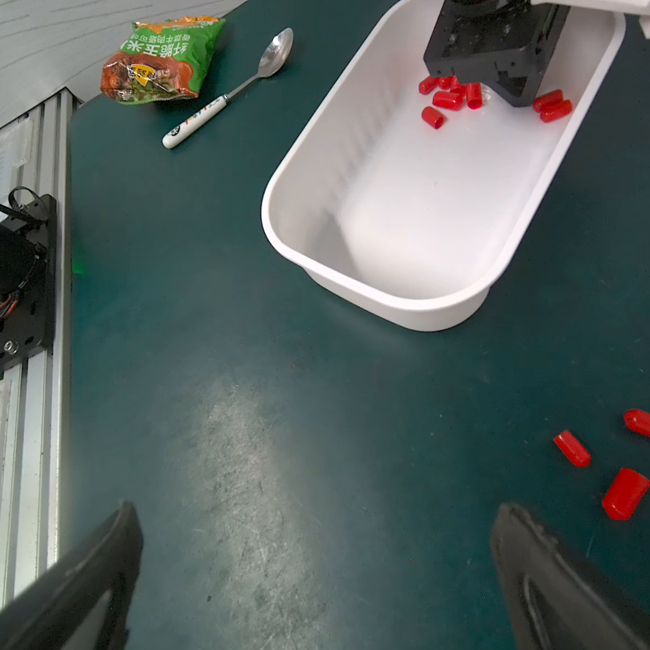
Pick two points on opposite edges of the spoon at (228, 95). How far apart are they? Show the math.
Physical size ≈ 18.4 cm
Opposite edges: (170, 148), (293, 39)
Size in pixels = sqrt((293 - 170)^2 + (148 - 39)^2) = 164 px
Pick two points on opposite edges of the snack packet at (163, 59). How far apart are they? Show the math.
Physical size ≈ 12.7 cm
Opposite edges: (104, 66), (212, 55)
Size in pixels = sqrt((212 - 104)^2 + (66 - 55)^2) = 109 px
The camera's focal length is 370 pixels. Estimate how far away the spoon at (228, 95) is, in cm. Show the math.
Distance from the camera = focal length * physical size / size in pixels = 370 * 18.4 / 164 = 41.5 cm
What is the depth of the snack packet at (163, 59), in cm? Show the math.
Distance from the camera = focal length * physical size / size in pixels = 370 * 12.7 / 109 = 43.1 cm
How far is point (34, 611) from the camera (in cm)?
6.5
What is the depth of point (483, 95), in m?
0.330
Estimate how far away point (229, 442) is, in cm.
27.5
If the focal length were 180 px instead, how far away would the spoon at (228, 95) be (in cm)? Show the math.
Distance from the camera = focal length * physical size / size in pixels = 180 * 18.4 / 164 = 20.2 cm
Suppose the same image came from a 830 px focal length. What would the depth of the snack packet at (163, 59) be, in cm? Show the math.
Distance from the camera = focal length * physical size / size in pixels = 830 * 12.7 / 109 = 96.7 cm
